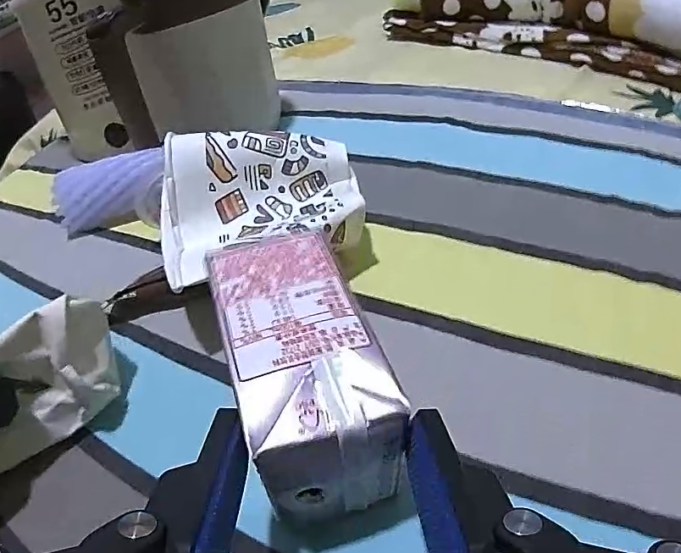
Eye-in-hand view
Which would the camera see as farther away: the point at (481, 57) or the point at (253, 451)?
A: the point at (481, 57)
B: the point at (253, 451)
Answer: A
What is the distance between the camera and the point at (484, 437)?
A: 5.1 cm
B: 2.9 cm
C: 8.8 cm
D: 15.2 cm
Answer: D
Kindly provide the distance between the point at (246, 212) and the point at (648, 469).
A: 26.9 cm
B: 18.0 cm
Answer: B
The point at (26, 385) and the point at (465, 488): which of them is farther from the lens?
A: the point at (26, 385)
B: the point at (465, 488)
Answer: A
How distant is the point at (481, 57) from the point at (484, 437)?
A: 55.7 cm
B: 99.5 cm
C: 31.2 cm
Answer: A
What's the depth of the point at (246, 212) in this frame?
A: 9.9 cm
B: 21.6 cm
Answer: B
